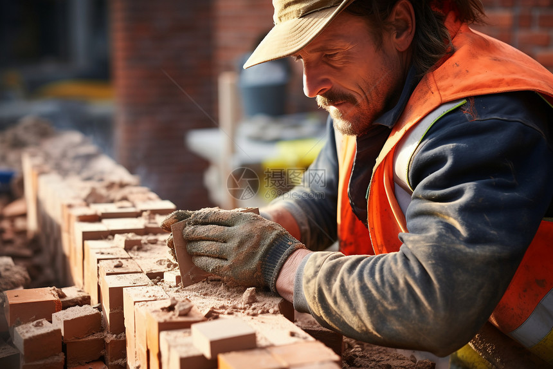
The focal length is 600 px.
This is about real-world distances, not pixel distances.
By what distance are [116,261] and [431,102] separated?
128cm

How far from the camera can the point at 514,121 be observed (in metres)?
1.72

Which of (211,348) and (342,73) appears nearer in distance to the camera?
(211,348)

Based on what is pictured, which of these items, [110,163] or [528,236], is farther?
[110,163]

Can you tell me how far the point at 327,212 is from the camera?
9.20ft

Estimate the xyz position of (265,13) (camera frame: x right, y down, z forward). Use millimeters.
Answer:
(-128, -1953, 6891)

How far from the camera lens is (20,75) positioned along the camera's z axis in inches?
531

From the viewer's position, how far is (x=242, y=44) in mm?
7477

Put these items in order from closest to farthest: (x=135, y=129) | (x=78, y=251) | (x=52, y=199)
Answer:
(x=78, y=251) < (x=52, y=199) < (x=135, y=129)

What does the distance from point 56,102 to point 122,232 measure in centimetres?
1002

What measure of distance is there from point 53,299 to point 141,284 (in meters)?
0.32

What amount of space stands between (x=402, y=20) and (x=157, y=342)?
1316mm

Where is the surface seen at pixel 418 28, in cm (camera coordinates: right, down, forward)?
(49, -54, 209)

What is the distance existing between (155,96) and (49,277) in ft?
17.5

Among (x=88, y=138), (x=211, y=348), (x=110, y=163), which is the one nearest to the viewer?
(x=211, y=348)

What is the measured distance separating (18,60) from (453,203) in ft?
47.7

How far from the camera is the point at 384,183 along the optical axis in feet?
6.57

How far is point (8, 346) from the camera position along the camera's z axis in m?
2.08

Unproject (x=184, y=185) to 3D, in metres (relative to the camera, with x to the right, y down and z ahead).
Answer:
(-1.30, 0.02, 8.48)

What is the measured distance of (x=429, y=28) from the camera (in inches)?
81.4

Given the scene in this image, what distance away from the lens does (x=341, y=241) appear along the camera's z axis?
258cm

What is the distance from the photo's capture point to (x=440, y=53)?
2031 mm
